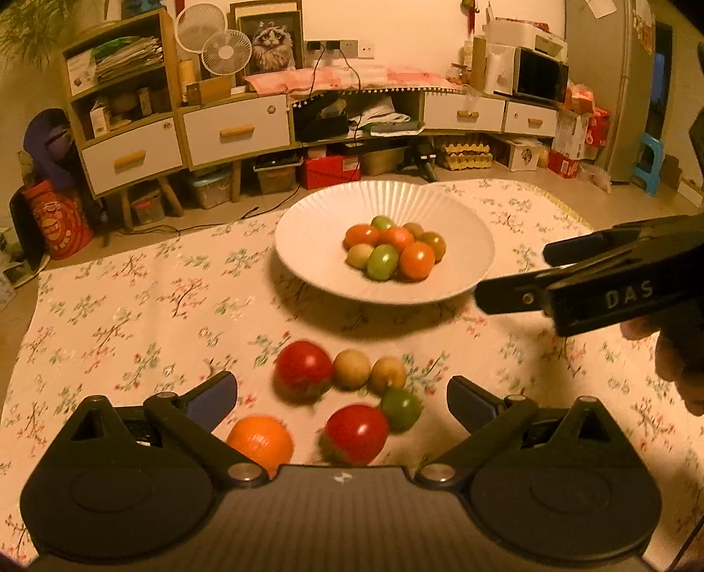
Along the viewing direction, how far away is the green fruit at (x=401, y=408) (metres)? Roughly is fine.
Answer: approximately 0.19m
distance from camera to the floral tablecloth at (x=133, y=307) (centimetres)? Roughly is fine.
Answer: approximately 29cm
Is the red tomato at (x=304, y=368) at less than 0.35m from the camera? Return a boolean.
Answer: true
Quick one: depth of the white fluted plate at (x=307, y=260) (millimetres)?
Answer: approximately 290mm
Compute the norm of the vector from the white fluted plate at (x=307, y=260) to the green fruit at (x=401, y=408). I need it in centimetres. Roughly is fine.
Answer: approximately 16cm
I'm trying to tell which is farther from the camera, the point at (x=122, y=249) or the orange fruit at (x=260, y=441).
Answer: the point at (x=122, y=249)
